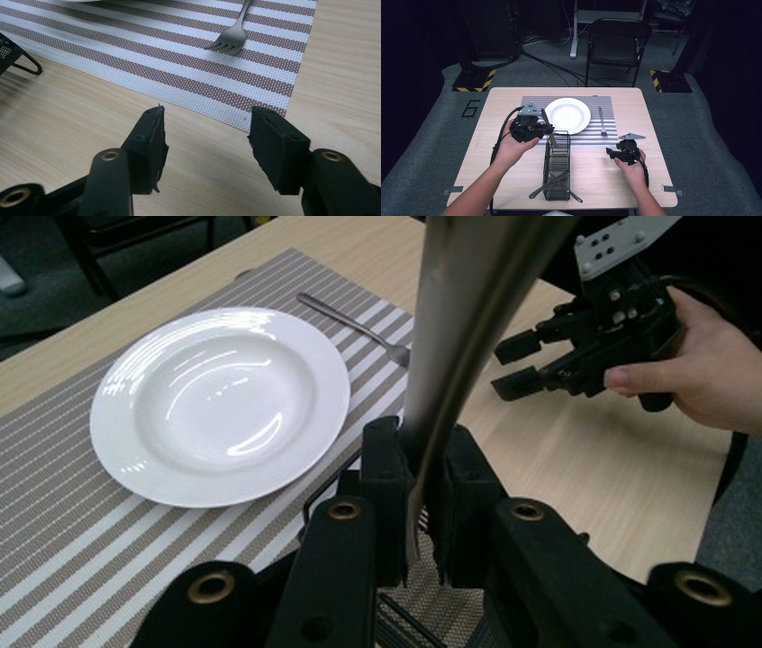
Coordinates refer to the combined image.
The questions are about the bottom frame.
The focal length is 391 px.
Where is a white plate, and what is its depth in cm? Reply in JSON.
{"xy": [220, 405], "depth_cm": 35.3}
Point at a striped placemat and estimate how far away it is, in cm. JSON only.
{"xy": [81, 521], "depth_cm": 29.6}
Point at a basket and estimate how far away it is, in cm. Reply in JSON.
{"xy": [401, 622], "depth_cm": 27.0}
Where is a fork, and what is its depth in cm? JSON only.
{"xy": [355, 326], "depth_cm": 42.6}
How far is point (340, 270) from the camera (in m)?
0.483
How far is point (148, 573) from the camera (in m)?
0.280
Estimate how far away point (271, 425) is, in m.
0.345
